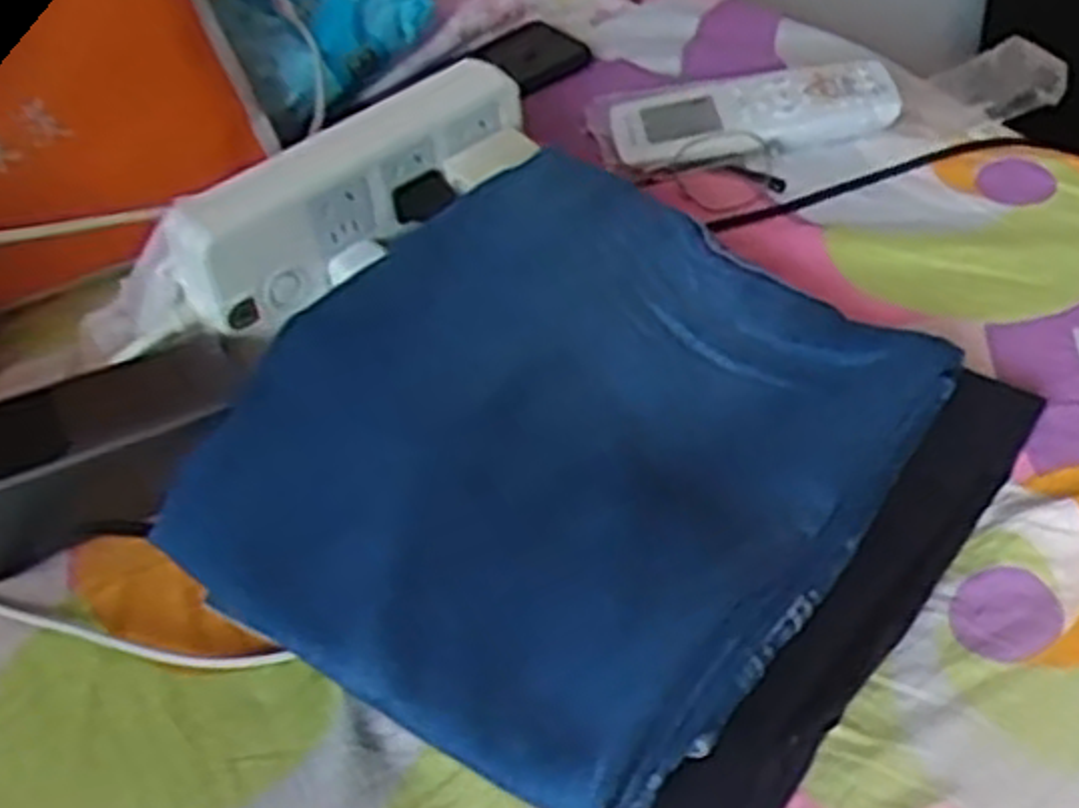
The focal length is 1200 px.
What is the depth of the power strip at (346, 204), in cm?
57.7
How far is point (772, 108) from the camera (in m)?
0.666
